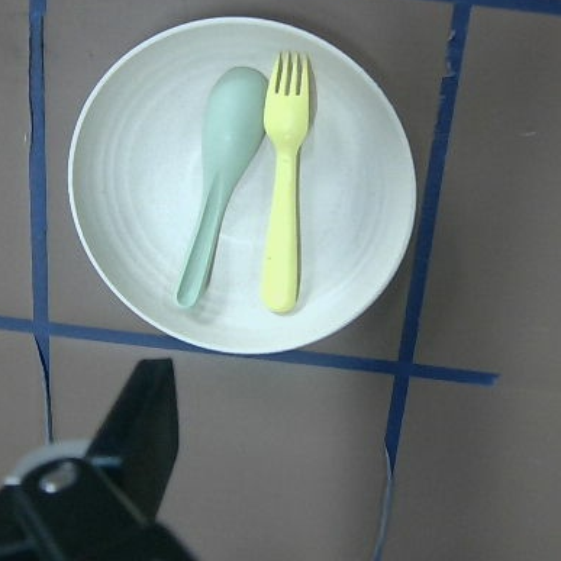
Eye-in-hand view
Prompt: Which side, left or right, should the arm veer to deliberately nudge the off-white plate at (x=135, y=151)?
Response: Left

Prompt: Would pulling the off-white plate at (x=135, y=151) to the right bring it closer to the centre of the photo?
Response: Yes

